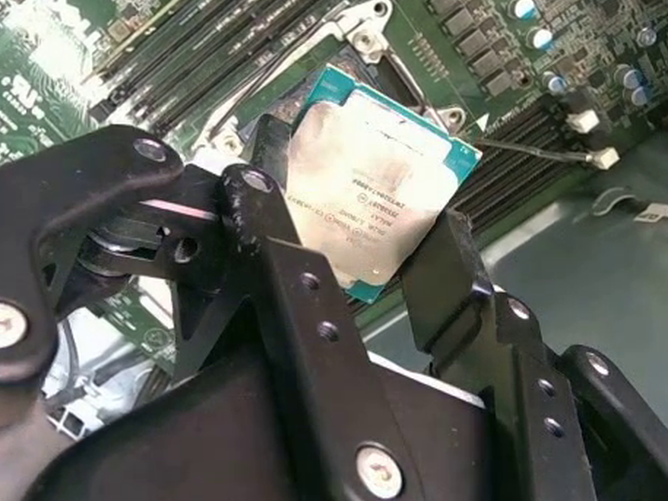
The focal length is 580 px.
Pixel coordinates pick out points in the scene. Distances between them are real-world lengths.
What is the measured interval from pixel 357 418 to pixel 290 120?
0.620ft

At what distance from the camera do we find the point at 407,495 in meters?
0.064

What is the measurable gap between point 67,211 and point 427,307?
3.45 inches

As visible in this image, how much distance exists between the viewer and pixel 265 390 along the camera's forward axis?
0.076m

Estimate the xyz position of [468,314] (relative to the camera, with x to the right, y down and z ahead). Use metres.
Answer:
(0.029, 0.014, 0.128)

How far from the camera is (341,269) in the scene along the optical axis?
6.21 inches

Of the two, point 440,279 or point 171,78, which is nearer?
point 440,279

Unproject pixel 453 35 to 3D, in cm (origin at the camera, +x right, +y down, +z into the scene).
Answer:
(4.8, -8.7, 23.0)

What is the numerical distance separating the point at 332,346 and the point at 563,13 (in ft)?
0.694

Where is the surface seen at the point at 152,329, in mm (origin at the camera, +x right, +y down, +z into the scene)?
(-91, 39, 290)

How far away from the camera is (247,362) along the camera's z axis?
0.258 ft

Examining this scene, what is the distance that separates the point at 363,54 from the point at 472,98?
52 millimetres

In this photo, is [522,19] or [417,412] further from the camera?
[522,19]

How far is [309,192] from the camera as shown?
145 mm

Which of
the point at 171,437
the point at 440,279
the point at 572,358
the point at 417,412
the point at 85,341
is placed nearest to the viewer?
the point at 171,437

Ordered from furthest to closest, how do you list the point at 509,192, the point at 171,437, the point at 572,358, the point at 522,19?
the point at 509,192 > the point at 522,19 > the point at 572,358 > the point at 171,437

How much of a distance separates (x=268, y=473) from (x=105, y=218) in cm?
4.9

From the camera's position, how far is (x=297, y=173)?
143mm

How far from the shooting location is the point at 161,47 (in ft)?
0.736

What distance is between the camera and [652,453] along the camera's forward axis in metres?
0.101

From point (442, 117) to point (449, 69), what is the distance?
2.0 cm

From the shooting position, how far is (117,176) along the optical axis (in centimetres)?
9.4

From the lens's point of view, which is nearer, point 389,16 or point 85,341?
point 389,16
